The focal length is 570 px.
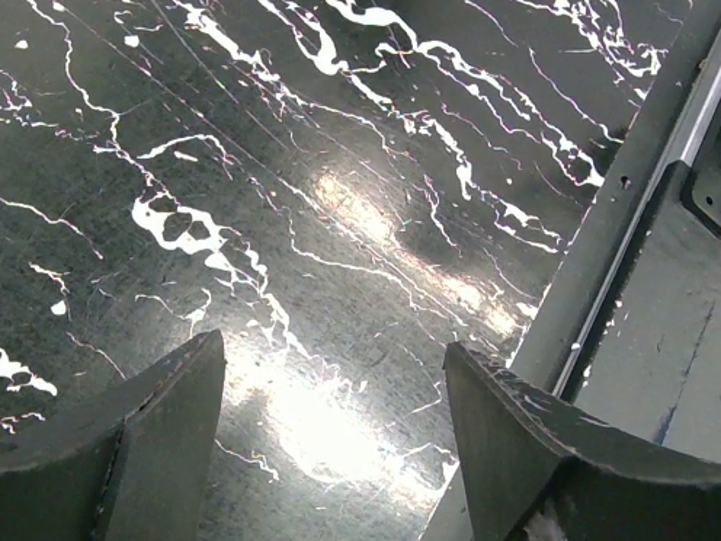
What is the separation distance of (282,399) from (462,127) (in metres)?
0.188

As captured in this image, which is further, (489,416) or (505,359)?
(505,359)

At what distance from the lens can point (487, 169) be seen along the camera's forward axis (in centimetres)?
33.4

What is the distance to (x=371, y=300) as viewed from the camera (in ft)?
0.951

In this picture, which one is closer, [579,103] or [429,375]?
[429,375]

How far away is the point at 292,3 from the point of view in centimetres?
31.5

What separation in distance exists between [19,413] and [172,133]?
0.143m

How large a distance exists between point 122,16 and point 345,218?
0.491ft

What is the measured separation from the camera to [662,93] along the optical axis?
0.416 meters

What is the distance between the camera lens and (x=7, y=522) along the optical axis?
0.172ft

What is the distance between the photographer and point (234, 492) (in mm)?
246

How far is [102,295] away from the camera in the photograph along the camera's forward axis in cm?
24.6

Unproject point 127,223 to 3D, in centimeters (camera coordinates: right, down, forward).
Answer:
(-10.7, -2.2, 25.7)

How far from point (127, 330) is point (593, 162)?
0.966ft

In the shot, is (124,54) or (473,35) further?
(473,35)

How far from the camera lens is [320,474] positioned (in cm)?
26.0

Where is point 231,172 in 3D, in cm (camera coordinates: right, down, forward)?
(-6.4, -4.8, 28.0)

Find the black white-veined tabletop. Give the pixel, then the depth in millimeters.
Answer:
(242, 114), 289 millimeters
